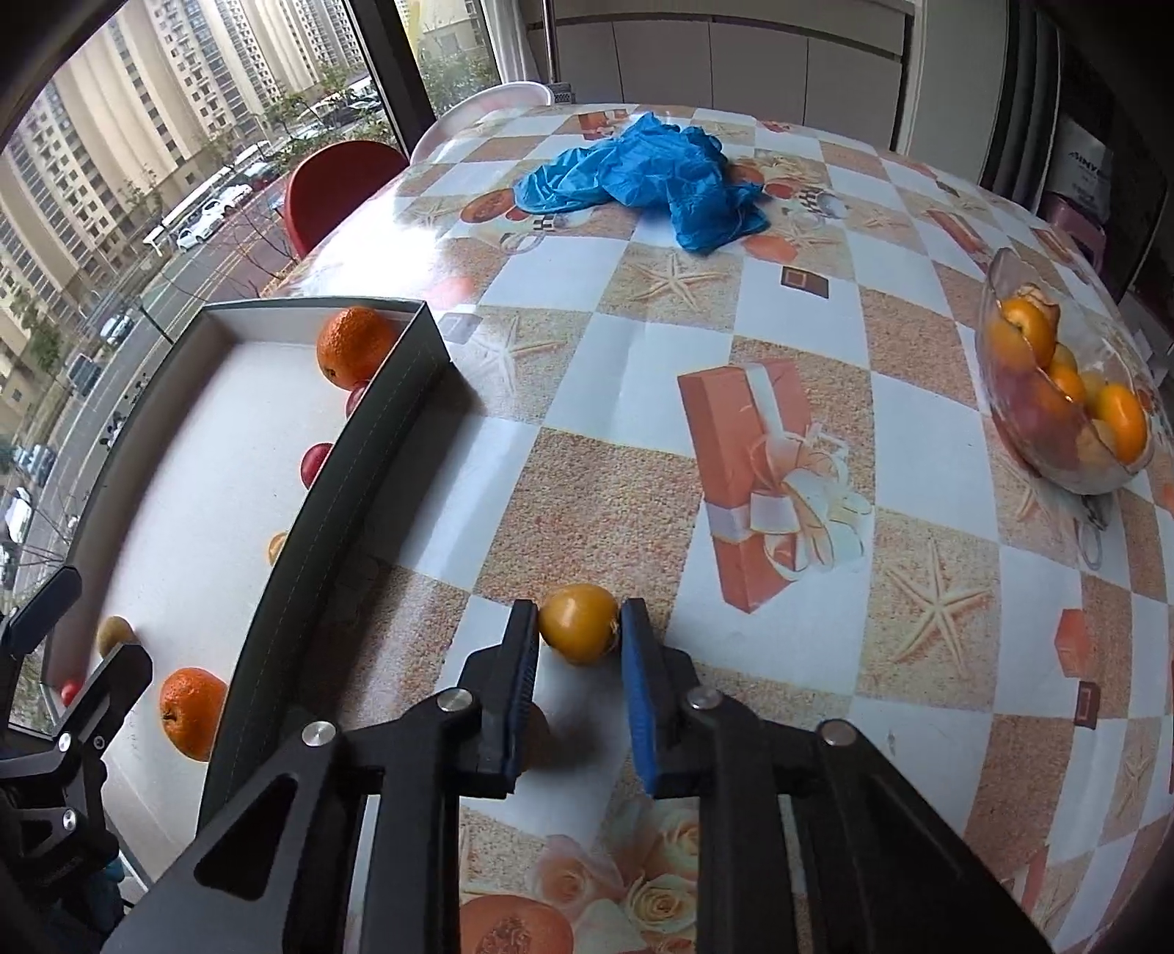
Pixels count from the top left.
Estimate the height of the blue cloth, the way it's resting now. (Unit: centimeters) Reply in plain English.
I'd say 3.7 cm.
